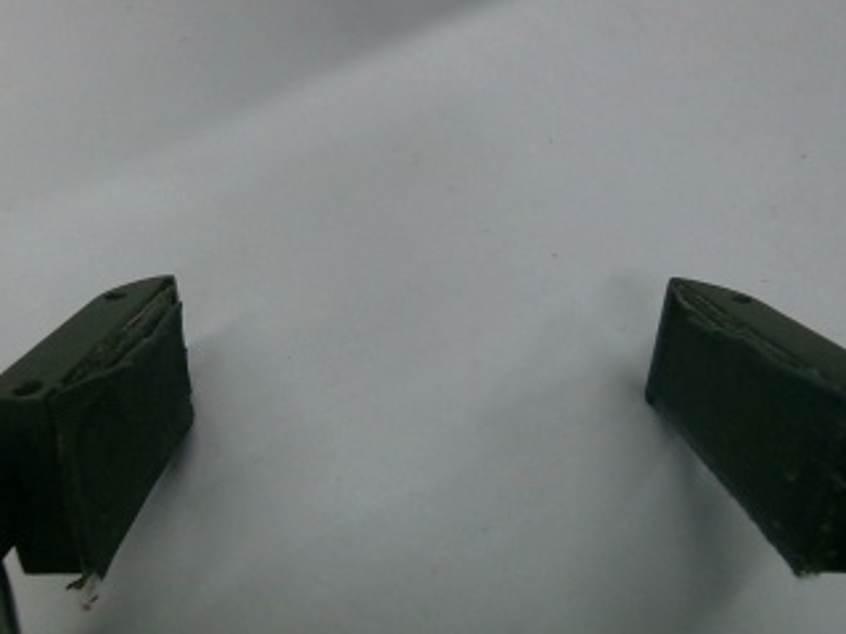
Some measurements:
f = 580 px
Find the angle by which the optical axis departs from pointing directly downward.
Approx. 26 deg.
